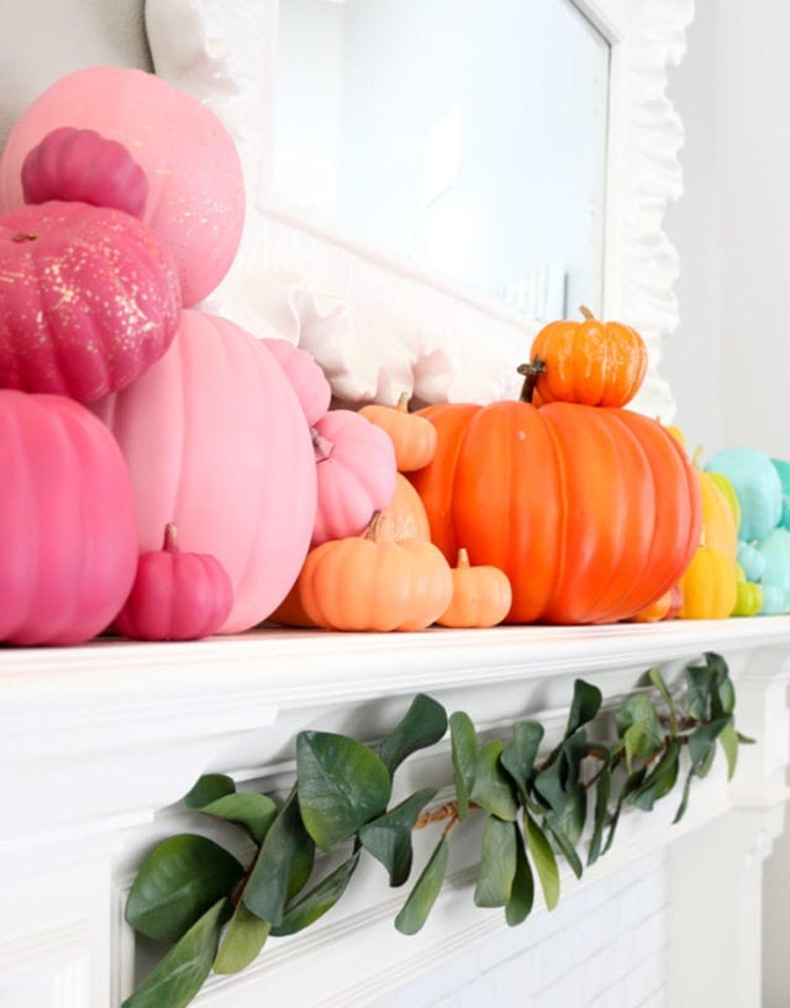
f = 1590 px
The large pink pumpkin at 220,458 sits 3 feet from the camera.
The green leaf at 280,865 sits 3 feet from the camera.
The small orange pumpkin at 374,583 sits 4 feet from the camera.
